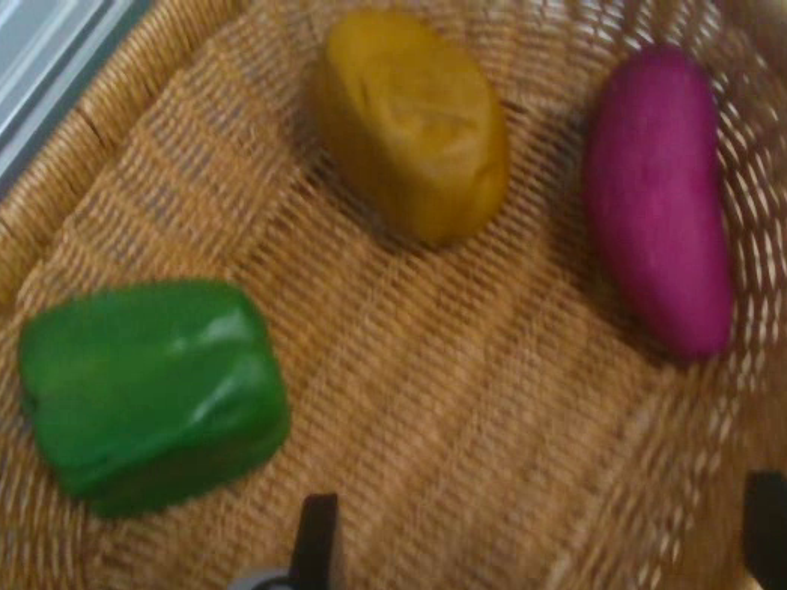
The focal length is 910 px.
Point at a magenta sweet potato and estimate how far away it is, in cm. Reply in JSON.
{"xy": [658, 197], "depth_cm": 30.9}
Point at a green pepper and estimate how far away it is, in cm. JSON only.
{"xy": [154, 393], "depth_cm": 28.4}
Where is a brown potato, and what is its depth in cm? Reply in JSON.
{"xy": [414, 124], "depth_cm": 31.3}
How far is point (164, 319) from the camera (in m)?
0.291
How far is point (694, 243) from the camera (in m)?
0.307
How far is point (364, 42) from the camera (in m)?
0.323
